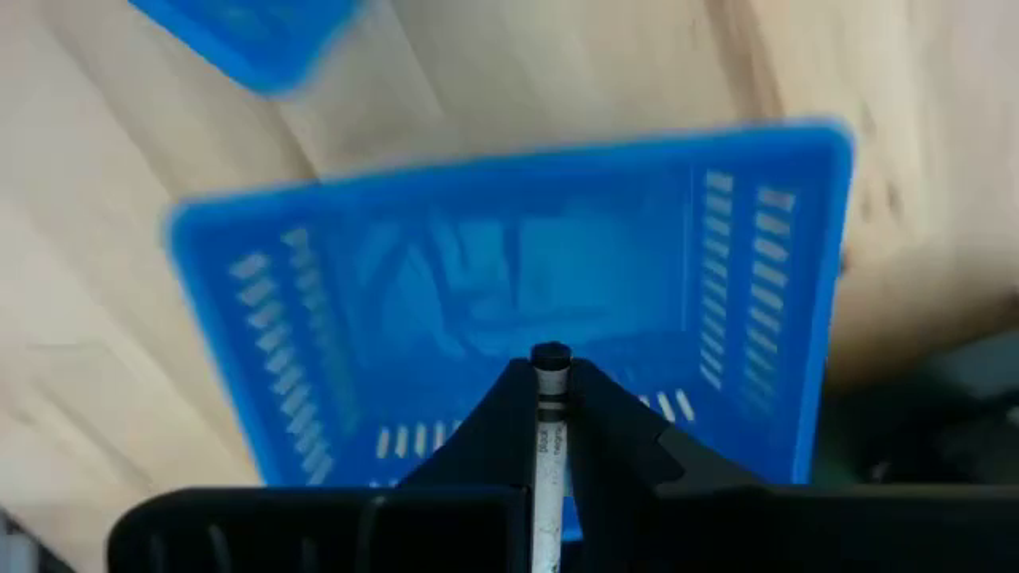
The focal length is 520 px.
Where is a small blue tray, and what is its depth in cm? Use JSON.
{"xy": [398, 287], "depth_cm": 17.7}
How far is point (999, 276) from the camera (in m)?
0.188
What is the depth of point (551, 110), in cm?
15.9
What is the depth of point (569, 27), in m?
0.150
